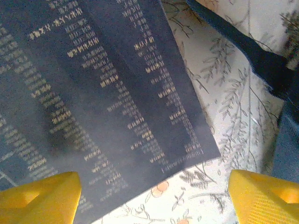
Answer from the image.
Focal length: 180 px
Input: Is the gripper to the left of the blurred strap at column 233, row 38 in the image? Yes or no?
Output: yes
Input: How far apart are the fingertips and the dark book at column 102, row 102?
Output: 5.0 cm
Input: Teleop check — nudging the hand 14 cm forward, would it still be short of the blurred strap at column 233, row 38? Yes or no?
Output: no
